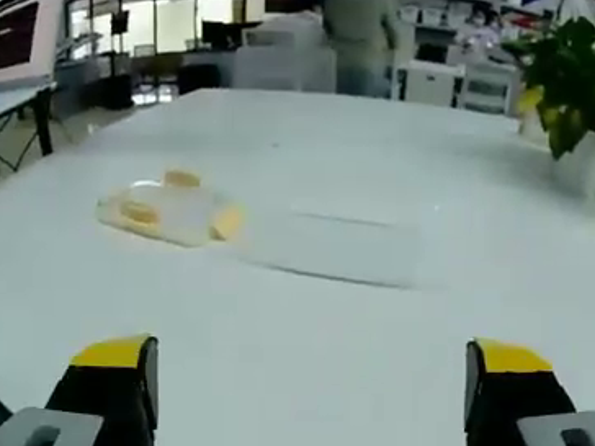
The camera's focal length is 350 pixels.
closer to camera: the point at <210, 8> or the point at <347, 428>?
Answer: the point at <347, 428>
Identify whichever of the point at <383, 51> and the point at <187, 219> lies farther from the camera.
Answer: the point at <383, 51>
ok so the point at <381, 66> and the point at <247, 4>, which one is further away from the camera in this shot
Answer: the point at <247, 4>
